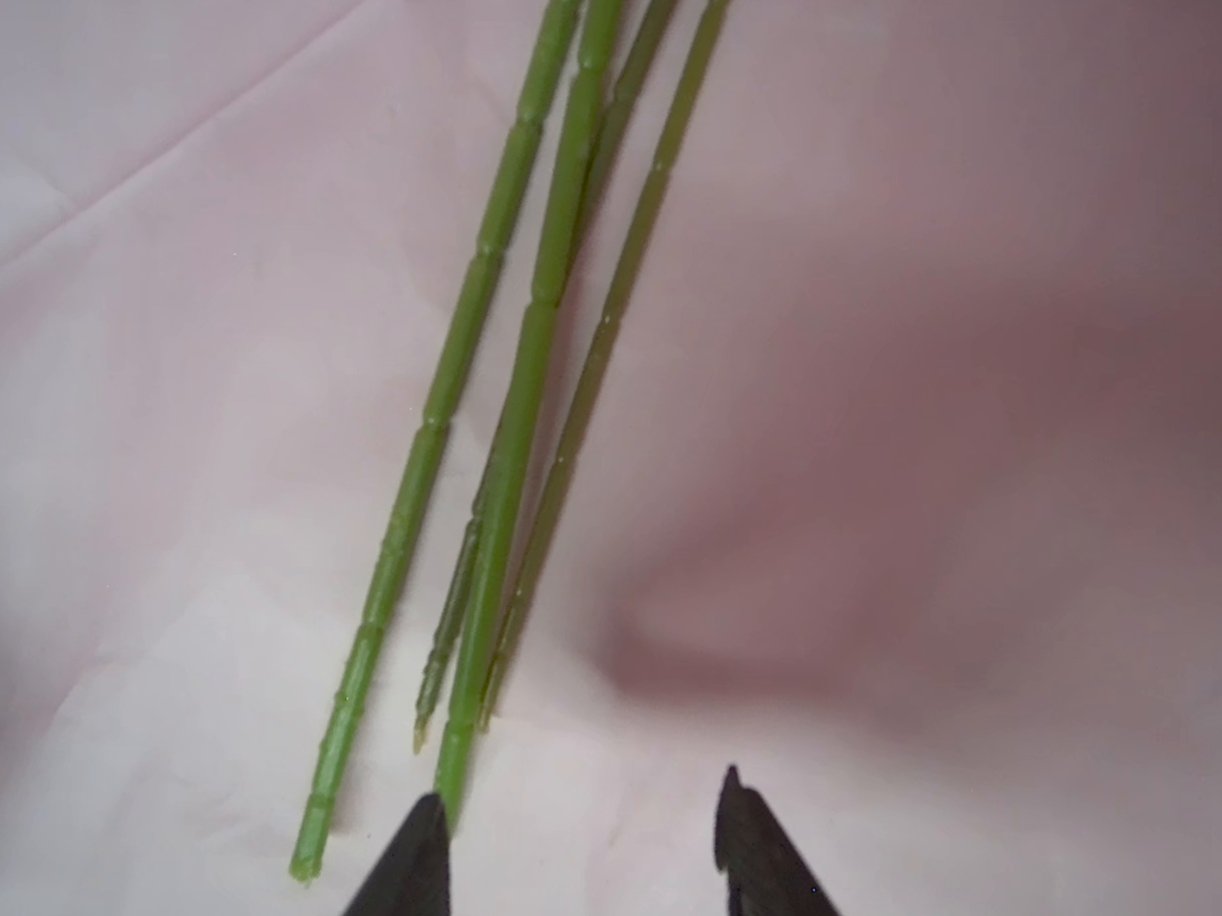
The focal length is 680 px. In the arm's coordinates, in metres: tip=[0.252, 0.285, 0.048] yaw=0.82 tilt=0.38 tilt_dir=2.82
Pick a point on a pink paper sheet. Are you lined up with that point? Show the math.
Pink paper sheet: pixel (1066, 527)
Where the gripper would land: (608, 703)
Offset right in the image: about 0.078 m
Offset up in the image: about 0.035 m
Image right, in the arm's axes = (cos(yaw), sin(yaw)) = (cos(0.82), sin(0.82)) = (0.682, 0.731)
Image up, in the arm's axes = (-sin(yaw), cos(yaw)) = (-0.731, 0.682)
Move = offset right * image right + offset up * image up = 0.078 * (0.682, 0.731) + 0.035 * (-0.731, 0.682) = (0.028, 0.081) m
New position = tip + move = (0.252, 0.285) + (0.028, 0.081) = (0.280, 0.366) m
Distance to move = sqrt(0.028^2 + 0.081^2) = 0.086 m
Lined up (within 0.02 m)? 0.086 >= 0.02, so no
